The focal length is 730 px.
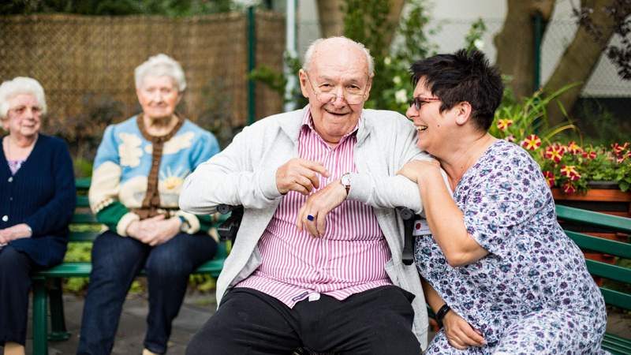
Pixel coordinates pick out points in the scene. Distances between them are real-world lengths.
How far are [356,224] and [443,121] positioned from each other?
0.57m

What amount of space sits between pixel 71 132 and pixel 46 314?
16.7 ft

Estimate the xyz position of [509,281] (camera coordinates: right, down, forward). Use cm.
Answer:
(71, 38, 269)

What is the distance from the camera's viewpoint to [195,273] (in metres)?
4.00

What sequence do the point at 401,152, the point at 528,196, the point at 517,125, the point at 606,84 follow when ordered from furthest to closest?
the point at 606,84 > the point at 517,125 > the point at 401,152 > the point at 528,196

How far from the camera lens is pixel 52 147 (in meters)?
4.20

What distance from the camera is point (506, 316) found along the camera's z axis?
2.76 metres

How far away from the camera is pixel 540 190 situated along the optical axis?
2668 mm

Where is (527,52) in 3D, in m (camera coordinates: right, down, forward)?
(2.26, -1.33, 7.80)

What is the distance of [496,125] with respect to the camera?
4.30 meters

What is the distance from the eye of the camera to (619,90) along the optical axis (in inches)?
324

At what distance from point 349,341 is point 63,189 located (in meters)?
2.13

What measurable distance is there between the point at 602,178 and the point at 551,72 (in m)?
5.13

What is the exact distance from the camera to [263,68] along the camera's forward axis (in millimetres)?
7238

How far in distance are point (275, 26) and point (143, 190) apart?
500cm

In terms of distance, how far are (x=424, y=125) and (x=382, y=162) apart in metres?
0.28

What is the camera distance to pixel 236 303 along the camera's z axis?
116 inches

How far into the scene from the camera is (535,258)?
2660mm

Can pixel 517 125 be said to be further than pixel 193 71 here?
No

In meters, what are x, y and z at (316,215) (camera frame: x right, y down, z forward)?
(0.00, 0.15, 2.80)

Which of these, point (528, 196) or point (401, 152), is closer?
point (528, 196)

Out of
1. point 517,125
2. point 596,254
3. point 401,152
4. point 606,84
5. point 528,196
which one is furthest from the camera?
point 606,84

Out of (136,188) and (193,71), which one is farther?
(193,71)
